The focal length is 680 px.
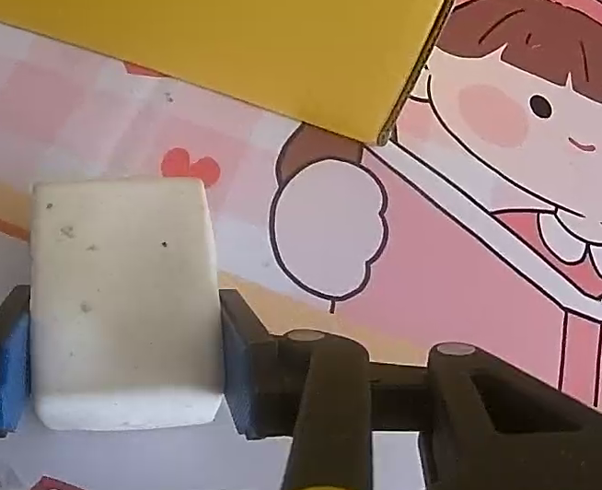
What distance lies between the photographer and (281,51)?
0.606 ft

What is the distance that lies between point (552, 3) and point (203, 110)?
17.1 centimetres

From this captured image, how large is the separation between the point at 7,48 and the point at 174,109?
58mm

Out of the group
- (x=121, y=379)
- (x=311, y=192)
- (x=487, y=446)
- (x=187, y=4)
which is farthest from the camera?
(x=311, y=192)

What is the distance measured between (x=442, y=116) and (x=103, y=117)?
110 millimetres

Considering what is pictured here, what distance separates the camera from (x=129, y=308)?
0.410 feet

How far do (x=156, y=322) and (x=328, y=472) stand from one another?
6.4 cm

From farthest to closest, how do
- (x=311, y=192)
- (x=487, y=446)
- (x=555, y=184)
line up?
(x=555, y=184) → (x=311, y=192) → (x=487, y=446)

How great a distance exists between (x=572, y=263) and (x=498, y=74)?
0.077 m

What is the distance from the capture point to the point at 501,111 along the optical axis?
0.762ft

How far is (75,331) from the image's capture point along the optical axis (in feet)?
0.395

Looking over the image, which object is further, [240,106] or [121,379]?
[240,106]

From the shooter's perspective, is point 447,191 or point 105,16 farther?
point 447,191

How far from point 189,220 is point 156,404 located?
0.122 feet

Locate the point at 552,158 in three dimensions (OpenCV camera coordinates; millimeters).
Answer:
(89, -26, 228)

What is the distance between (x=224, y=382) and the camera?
0.409ft

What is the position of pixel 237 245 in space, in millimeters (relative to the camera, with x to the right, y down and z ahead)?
(-17, 0, 184)

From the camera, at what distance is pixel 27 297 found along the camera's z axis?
126 mm

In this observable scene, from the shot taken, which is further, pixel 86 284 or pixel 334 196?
pixel 334 196

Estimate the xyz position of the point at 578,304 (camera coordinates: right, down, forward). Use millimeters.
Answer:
(87, 20, 202)

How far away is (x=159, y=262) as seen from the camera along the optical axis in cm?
13.0

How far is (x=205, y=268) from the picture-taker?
0.132 metres

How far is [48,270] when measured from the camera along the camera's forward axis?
0.406ft
